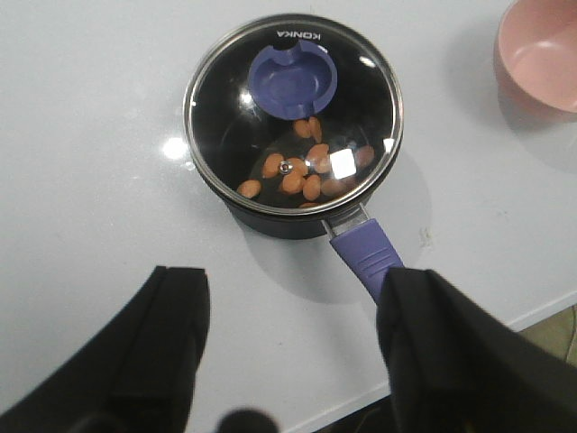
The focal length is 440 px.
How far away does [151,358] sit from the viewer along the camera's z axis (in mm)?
79

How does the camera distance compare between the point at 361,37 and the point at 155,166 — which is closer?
the point at 361,37

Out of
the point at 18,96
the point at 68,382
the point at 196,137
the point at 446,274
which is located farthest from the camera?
the point at 18,96

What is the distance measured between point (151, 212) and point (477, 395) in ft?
1.24

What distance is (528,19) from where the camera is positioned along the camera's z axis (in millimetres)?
413

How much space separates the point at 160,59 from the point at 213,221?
18.9 centimetres

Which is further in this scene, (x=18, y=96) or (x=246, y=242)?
(x=18, y=96)

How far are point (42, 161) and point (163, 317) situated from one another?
0.42 metres

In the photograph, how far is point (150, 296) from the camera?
0.10 meters

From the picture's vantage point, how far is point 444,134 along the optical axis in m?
0.43

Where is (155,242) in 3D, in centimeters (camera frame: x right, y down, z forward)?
(-12.4, 4.2, 41.0)

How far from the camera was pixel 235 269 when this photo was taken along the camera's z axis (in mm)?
400

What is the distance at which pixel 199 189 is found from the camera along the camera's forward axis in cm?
42.5

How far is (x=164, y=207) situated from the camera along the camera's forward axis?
42.0 centimetres

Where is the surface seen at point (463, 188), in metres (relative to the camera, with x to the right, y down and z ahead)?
(0.163, -0.008, 0.416)

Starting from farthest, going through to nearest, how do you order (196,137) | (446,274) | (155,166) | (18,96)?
(18,96), (155,166), (446,274), (196,137)

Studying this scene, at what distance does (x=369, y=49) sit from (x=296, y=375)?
0.27m

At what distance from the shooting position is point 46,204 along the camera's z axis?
1.395 feet

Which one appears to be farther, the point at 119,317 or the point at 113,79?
the point at 113,79

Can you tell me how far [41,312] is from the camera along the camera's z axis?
1.289 ft

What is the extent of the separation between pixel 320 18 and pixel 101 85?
0.24 meters

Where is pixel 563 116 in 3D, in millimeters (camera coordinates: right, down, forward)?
(231, -67, 377)

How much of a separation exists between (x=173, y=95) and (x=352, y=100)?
0.633 ft
